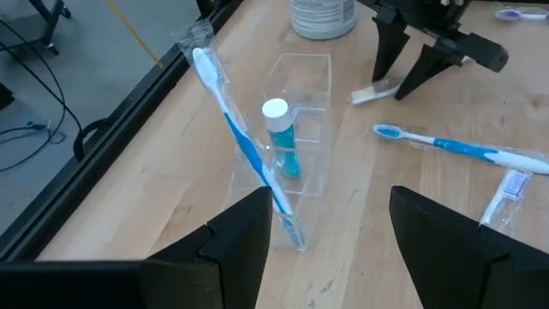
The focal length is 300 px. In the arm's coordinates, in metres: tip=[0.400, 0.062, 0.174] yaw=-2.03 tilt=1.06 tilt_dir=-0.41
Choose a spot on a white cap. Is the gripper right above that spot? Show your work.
White cap: pixel (275, 108)
Where the gripper would land: (336, 307)
Gap right in the picture ≈ -0.040 m
Gap up in the picture ≈ 0.131 m
Picture right, in the arm's axes = (cos(yaw), sin(yaw)) = (cos(-2.03), sin(-2.03)) = (-0.443, -0.896)
Picture up, in the arm's axes = (-sin(yaw), cos(yaw)) = (0.896, -0.443)
Move = gap right * picture right + gap up * picture up = -0.040 * (-0.443, -0.896) + 0.131 * (0.896, -0.443) = (0.135, -0.022) m
New position = tip + move = (0.400, 0.062) + (0.135, -0.022) = (0.535, 0.040) m
Distance to move = sqrt(0.135^2 + (-0.022)^2) = 0.137 m
Lined up (within 0.02 m)? 0.137 >= 0.02, so no
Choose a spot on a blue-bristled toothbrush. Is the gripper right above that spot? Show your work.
Blue-bristled toothbrush: pixel (503, 158)
Where the gripper would land: (336, 307)
Gap right in the picture ≈ 0.175 m
Gap up in the picture ≈ 0.124 m
Picture right, in the arm's axes = (cos(yaw), sin(yaw)) = (cos(-2.03), sin(-2.03)) = (-0.443, -0.896)
Picture up, in the arm's axes = (-sin(yaw), cos(yaw)) = (0.896, -0.443)
Move = gap right * picture right + gap up * picture up = 0.175 * (-0.443, -0.896) + 0.124 * (0.896, -0.443) = (0.034, -0.212) m
New position = tip + move = (0.400, 0.062) + (0.034, -0.212) = (0.434, -0.150) m
Distance to move = sqrt(0.034^2 + (-0.212)^2) = 0.215 m
Lined up (within 0.02 m)? 0.215 >= 0.02, so no
